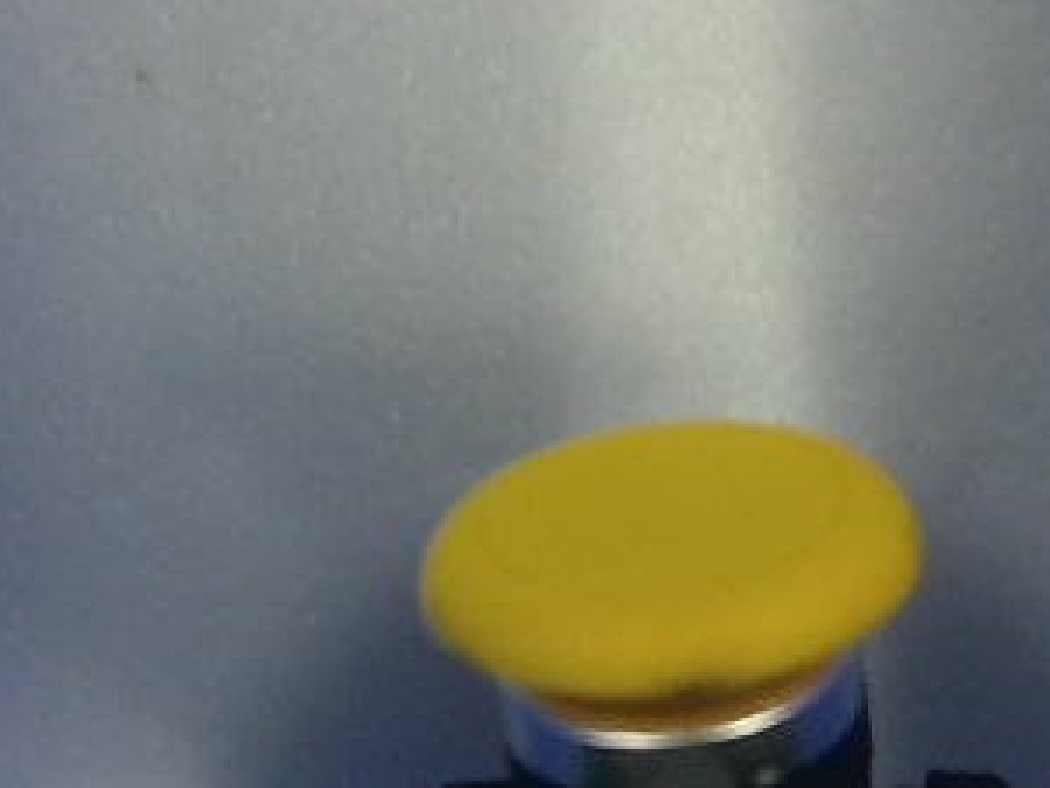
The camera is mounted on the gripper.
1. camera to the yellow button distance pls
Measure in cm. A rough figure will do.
13 centimeters
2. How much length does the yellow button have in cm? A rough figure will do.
4 centimeters
